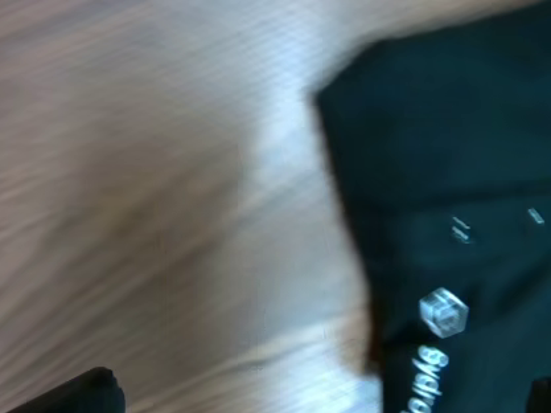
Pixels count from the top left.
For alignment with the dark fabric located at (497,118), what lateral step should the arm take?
Right 102 millimetres.
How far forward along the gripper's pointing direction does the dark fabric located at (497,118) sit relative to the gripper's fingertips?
Around 185 millimetres.
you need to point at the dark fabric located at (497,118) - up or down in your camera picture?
Up.
